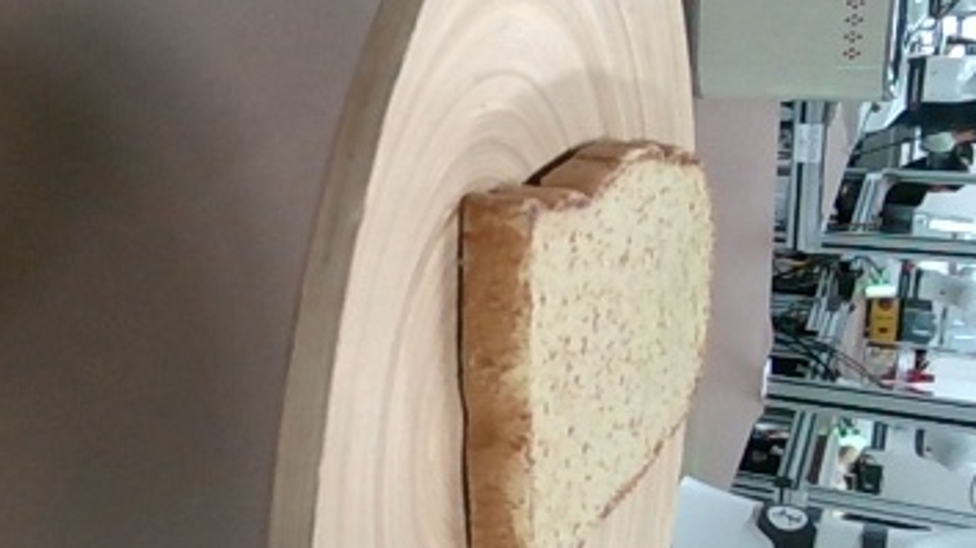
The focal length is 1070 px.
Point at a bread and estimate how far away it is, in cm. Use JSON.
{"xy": [585, 268], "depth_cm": 26.4}
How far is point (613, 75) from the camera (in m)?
0.301
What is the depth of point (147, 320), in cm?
34.3
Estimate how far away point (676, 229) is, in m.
0.320
